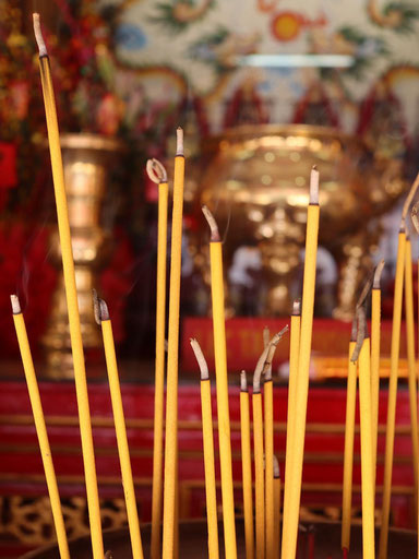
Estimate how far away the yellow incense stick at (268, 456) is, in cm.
36.8
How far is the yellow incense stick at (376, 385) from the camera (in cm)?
37.5
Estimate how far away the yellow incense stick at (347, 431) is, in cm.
39.6
